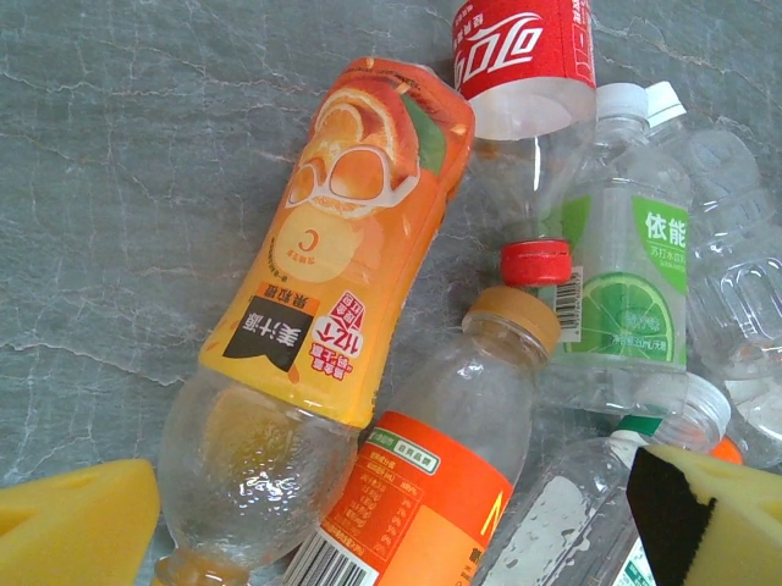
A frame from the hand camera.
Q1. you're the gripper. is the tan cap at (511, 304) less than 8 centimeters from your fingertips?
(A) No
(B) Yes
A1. A

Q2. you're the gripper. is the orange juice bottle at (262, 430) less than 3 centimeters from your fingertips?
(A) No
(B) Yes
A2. A

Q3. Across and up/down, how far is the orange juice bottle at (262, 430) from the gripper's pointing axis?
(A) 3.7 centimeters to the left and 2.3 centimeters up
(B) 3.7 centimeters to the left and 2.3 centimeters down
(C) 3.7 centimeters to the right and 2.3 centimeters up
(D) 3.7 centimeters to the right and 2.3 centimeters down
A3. B

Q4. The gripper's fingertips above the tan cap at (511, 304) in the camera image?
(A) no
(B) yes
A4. A

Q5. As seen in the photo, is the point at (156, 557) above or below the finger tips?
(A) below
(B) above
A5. A

